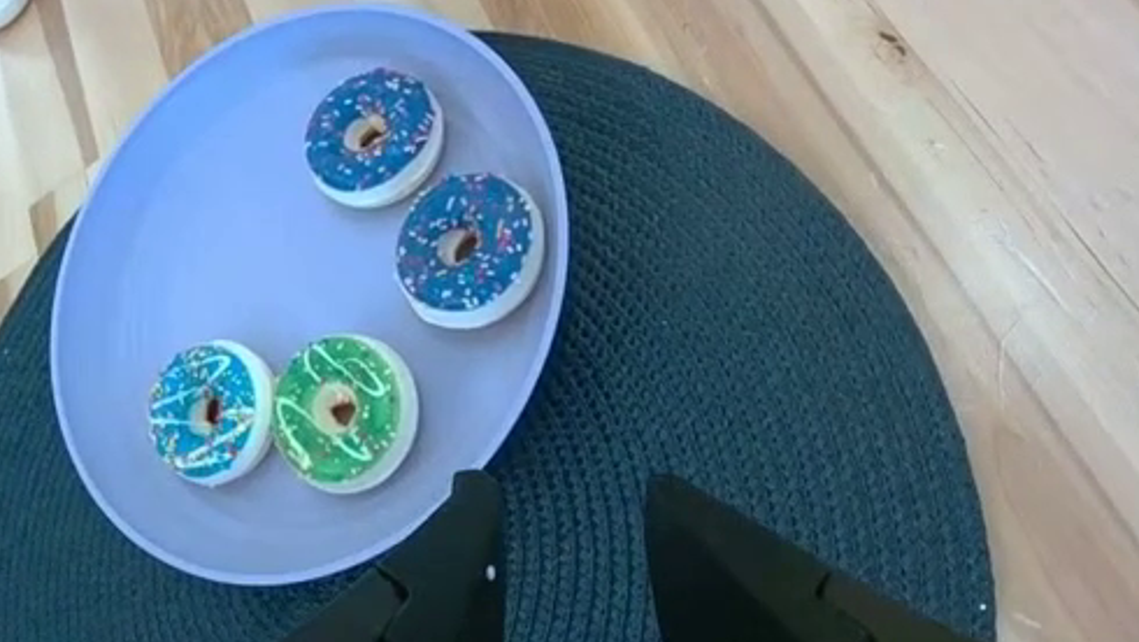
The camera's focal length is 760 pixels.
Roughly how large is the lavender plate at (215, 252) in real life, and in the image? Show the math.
Actual size ≈ 19.4 cm
Opposite edges: (175, 564), (445, 23)
Size in the image = √((445 − 175)² + (564 − 23)²) = 605 px
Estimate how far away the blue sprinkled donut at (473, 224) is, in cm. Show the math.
Actual size ≈ 4.8 cm
Opposite edges: (471, 175), (471, 326)
Size in the image = 326 − 175 = 151 px
Distance = focal length × actual size / size in the image = 760 × 4.8 / 151 = 24.2 cm
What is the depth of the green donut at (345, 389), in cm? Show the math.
Actual size ≈ 4.8 cm
Opposite edges: (346, 336), (346, 491)
Size in the image = 491 − 336 = 155 px
Distance = focal length × actual size / size in the image = 760 × 4.8 / 155 = 23.5 cm
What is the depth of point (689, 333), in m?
0.220
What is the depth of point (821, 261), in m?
0.212
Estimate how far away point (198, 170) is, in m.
0.288
